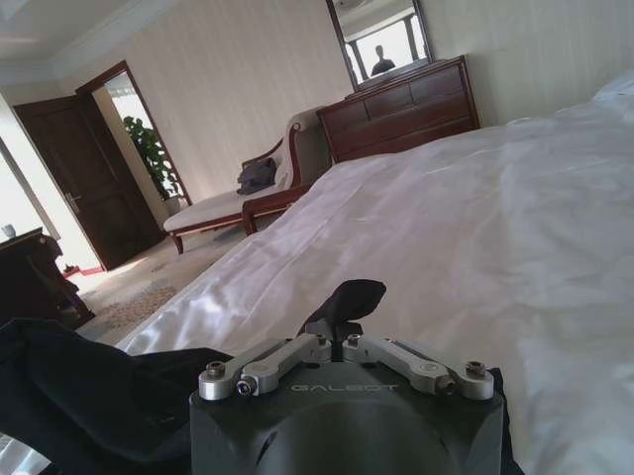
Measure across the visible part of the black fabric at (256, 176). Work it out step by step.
True span ≈ 36.5 cm
Edge pixels: (240, 183), (276, 168)
Apparent span = √((276 − 240)² + (183 − 168)²) = 39 px
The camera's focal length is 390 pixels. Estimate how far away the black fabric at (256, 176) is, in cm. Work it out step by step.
Distance = focal length × true span ÷ apparent span = 390 × 36.5 ÷ 39 = 365.0 cm
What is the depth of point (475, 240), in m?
0.598
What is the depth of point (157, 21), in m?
3.868
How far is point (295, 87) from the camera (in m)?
3.633
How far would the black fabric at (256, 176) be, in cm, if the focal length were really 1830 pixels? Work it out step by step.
Distance = focal length × true span ÷ apparent span = 1830 × 36.5 ÷ 39 = 1712.7 cm
